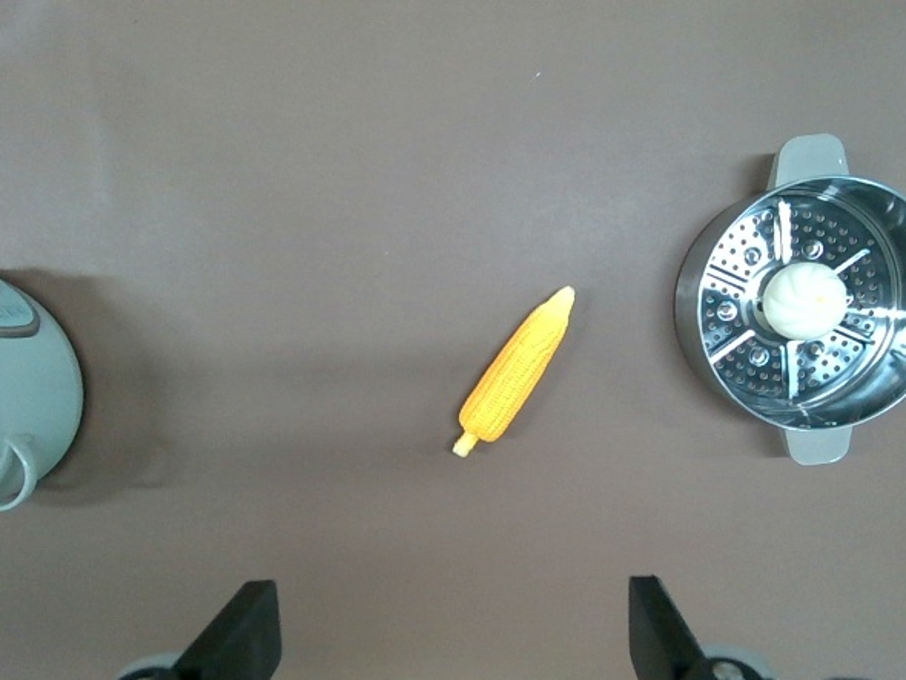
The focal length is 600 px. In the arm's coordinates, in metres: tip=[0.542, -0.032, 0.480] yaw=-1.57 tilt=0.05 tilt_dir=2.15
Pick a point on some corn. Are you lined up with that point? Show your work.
Corn: pixel (513, 375)
Spot straight below the gripper: (498, 365)
Error right in the picture ≈ 0.016 m
Error up in the picture ≈ -0.008 m
Picture right, in the arm's axes = (cos(yaw), sin(yaw)) = (cos(-1.57), sin(-1.57)) = (0.001, -1.000)
Picture up, in the arm's axes = (-sin(yaw), cos(yaw)) = (1.000, 0.001)
Move = error right * picture right + error up * picture up = 0.016 * (0.001, -1.000) + (-0.008) * (1.000, 0.001) = (-0.008, -0.016) m
New position = tip + move = (0.542, -0.032) + (-0.008, -0.016) = (0.534, -0.048) m
Length of the move = sqrt((-0.008)^2 + (-0.016)^2) = 0.018 m
Lined up (within 0.02 m)? 0.018 < 0.02, so yes
